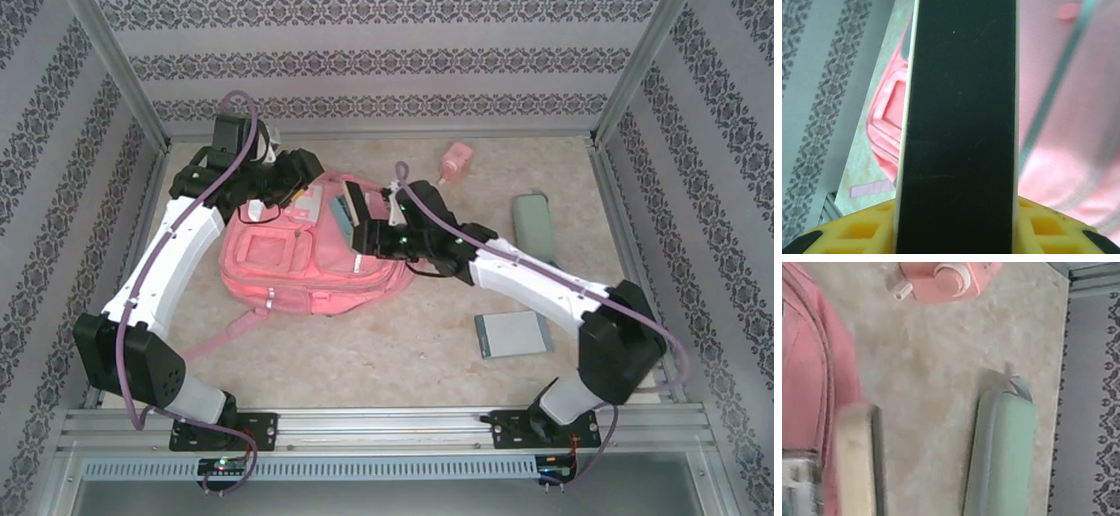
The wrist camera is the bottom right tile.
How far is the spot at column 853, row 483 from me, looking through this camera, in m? 0.163 m
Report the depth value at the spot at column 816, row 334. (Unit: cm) 31.8 cm
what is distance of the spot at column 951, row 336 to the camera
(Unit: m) 0.580 m
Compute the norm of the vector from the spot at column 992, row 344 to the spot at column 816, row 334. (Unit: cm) 36.3 cm
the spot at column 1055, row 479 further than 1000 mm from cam no
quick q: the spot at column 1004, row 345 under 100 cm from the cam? yes
